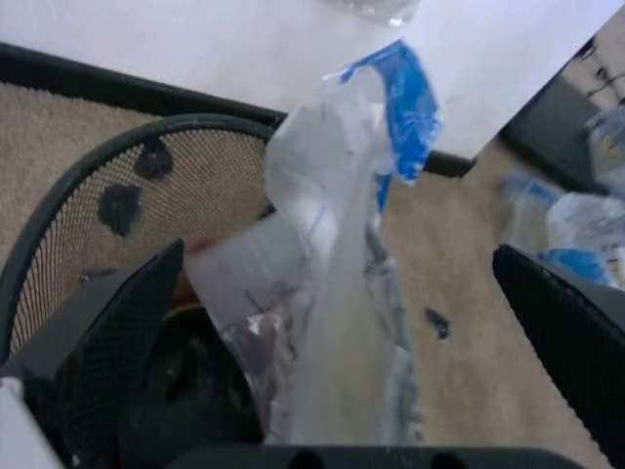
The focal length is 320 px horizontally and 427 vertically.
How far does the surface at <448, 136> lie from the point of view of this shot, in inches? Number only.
26.9
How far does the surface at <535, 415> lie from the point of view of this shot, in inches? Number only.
24.1
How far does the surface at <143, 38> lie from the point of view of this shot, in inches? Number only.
16.8
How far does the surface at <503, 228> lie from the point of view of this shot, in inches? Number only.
31.5
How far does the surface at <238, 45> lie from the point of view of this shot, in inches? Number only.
18.0
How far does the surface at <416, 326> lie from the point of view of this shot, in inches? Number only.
22.8
